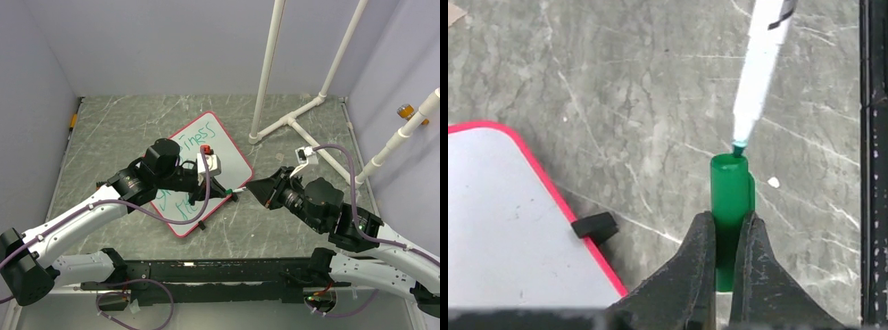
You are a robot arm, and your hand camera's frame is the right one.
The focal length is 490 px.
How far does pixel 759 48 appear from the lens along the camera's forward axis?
120 mm

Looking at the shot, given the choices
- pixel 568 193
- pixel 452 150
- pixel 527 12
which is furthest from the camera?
pixel 527 12

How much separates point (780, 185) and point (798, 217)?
30 millimetres

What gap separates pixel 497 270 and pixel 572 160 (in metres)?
0.12

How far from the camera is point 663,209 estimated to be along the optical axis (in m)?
0.40

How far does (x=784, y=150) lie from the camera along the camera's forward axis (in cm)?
40.3

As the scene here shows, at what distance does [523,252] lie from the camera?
34.0cm

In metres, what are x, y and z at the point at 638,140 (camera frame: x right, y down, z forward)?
(-0.022, -0.020, 0.418)

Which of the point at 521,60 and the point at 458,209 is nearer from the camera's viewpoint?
the point at 458,209

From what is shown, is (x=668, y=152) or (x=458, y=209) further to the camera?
(x=668, y=152)

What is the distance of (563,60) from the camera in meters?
0.45

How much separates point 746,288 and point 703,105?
34.2 cm

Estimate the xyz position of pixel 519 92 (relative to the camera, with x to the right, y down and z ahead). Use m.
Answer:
(-0.121, -0.061, 0.443)

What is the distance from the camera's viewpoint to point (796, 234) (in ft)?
1.24

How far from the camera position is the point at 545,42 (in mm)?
458

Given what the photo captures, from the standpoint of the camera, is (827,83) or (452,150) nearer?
(452,150)

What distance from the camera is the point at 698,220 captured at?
139 mm

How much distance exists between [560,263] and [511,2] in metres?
0.26

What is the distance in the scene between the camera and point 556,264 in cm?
34.2

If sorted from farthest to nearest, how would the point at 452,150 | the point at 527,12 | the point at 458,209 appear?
the point at 527,12
the point at 452,150
the point at 458,209

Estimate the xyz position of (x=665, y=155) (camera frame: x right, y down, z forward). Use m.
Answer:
(0.000, -0.008, 0.411)

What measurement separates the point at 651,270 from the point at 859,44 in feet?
0.90

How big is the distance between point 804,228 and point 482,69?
30.4cm
